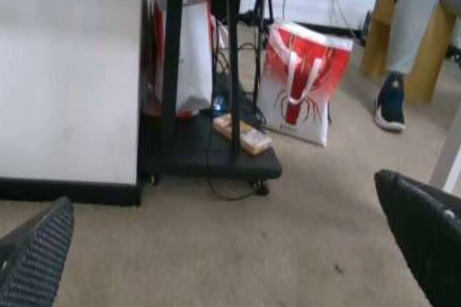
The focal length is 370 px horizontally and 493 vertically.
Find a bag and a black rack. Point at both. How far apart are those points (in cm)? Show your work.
Bag: at (308, 61), depth ≈ 128.5 cm
Black rack: at (177, 146), depth ≈ 106.7 cm
Offset in the image plane ≈ 50.6 cm
Depth offset = 128.5 - 106.7 = 21.8 cm
Straight-line distance = √(offset in the image plane² + depth offset²) = √(50.6² + 21.8²) = 55.1 cm
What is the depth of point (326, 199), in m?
1.111
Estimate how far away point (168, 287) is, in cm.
77.5
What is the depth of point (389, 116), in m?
1.586
